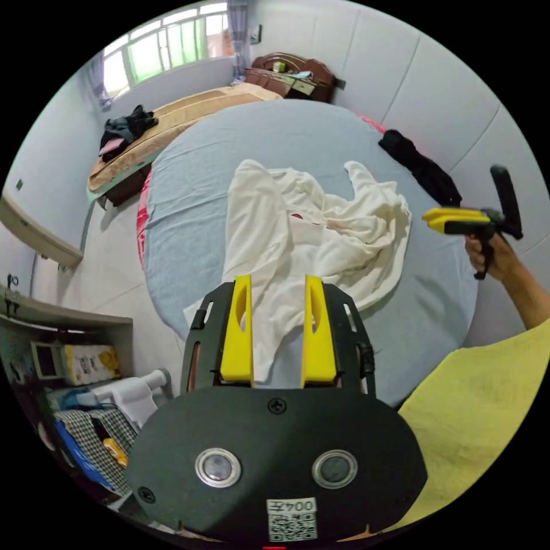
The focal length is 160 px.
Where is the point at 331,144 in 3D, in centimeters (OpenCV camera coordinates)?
(19.2, -48.1, 43.2)

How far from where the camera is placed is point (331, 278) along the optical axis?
0.973 feet

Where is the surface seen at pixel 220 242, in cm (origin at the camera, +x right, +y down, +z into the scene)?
(-11.6, -7.9, 31.3)

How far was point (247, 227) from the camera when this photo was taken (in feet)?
0.997

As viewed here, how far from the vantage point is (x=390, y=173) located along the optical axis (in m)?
0.420

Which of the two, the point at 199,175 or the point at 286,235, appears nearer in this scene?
the point at 286,235

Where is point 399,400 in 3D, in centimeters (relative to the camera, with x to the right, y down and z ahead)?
(28.2, 27.6, 24.3)

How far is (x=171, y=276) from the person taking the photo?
0.287 m

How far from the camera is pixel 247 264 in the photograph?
0.290m

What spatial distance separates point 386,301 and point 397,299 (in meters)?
0.035

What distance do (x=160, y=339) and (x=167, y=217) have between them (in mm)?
1156

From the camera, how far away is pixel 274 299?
287mm

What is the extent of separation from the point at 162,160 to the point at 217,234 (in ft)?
1.394

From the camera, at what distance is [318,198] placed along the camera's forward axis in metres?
0.354

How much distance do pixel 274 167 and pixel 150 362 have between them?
5.063 ft

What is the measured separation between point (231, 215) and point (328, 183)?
269 mm

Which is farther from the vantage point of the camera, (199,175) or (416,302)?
(199,175)

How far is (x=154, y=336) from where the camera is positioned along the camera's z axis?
103.9 cm

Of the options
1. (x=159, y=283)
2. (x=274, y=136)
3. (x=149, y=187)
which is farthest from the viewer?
(x=274, y=136)

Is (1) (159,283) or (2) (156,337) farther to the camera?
(2) (156,337)

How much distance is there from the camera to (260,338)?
26.9cm

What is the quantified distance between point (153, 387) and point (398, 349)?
1353mm

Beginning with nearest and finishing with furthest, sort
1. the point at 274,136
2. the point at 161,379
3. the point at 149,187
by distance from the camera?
the point at 149,187
the point at 274,136
the point at 161,379
